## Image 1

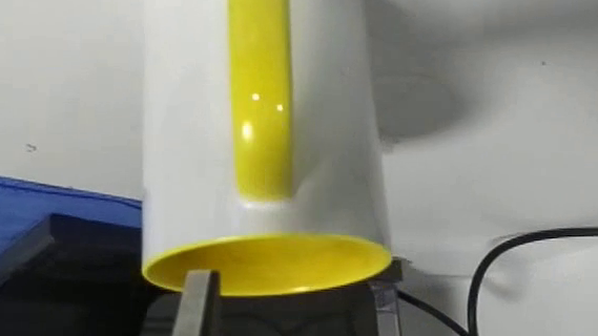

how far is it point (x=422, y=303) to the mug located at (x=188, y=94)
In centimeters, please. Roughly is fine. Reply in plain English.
Going straight from point (x=422, y=303) to the mug located at (x=188, y=94) covers 51 centimetres.

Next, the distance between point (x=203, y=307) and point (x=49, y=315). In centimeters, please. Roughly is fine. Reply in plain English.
As the crow flies, point (x=203, y=307) to point (x=49, y=315) is 44 centimetres.

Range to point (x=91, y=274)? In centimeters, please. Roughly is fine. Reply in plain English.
From the lens, point (x=91, y=274) is about 53 centimetres away.

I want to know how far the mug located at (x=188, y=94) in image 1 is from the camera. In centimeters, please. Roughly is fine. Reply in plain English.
From where the picture was taken, the mug located at (x=188, y=94) in image 1 is about 22 centimetres away.

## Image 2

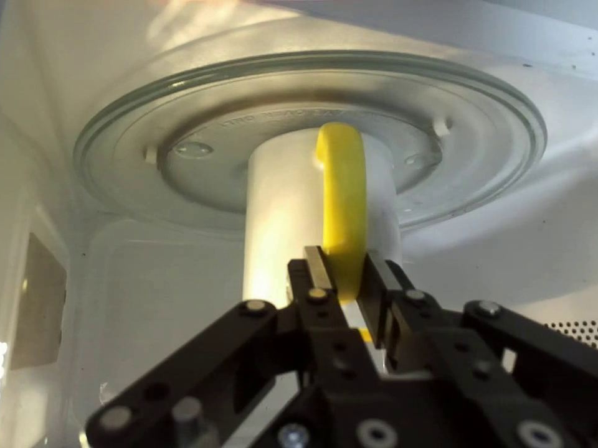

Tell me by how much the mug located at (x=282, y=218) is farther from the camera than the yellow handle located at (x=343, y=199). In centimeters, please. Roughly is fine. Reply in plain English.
The depth of the mug located at (x=282, y=218) exceeds that of the yellow handle located at (x=343, y=199) by 3 centimetres.

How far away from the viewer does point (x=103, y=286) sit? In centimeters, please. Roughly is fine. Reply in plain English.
Measured from the camera, point (x=103, y=286) is 35 centimetres away.

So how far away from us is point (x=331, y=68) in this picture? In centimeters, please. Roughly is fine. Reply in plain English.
Point (x=331, y=68) sits 17 centimetres from the camera.

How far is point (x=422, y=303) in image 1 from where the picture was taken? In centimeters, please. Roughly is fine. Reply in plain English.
Point (x=422, y=303) in image 1 is at a depth of 68 centimetres.

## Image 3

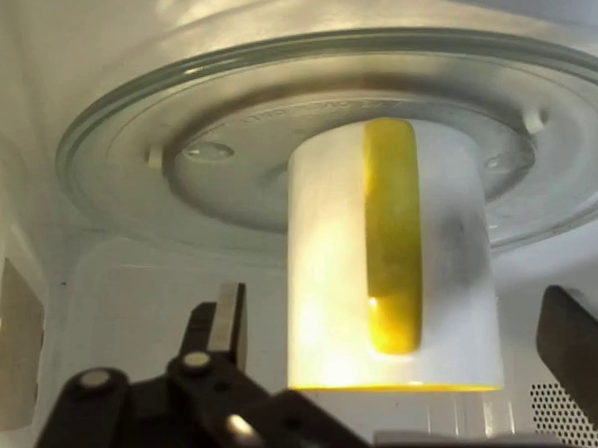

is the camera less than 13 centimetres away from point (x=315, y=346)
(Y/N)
N.

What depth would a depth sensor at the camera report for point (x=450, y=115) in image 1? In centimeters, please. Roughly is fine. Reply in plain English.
Point (x=450, y=115) in image 1 is at a depth of 36 centimetres.

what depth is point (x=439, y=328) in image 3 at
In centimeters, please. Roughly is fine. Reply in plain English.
The estimated depth of point (x=439, y=328) in image 3 from the camera is 20 centimetres.

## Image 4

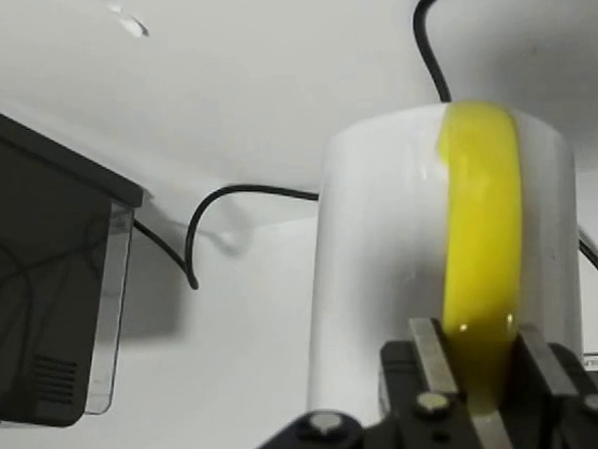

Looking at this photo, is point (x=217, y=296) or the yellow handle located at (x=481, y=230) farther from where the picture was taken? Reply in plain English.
Looking at point (x=217, y=296) and the yellow handle located at (x=481, y=230), the one further back is point (x=217, y=296).

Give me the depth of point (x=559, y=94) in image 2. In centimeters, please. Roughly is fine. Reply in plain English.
The estimated depth of point (x=559, y=94) in image 2 from the camera is 21 centimetres.

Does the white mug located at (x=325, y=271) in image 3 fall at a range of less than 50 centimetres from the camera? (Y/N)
Y.

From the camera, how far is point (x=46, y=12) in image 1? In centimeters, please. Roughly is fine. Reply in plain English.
The range from the camera to point (x=46, y=12) in image 1 is 26 centimetres.

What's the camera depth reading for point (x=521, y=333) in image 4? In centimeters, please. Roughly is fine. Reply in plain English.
The z-distance from the camera to point (x=521, y=333) in image 4 is 16 centimetres.

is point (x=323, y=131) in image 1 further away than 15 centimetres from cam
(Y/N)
Y.

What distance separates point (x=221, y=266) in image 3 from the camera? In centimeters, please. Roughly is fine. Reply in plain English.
From the lens, point (x=221, y=266) in image 3 is about 40 centimetres away.

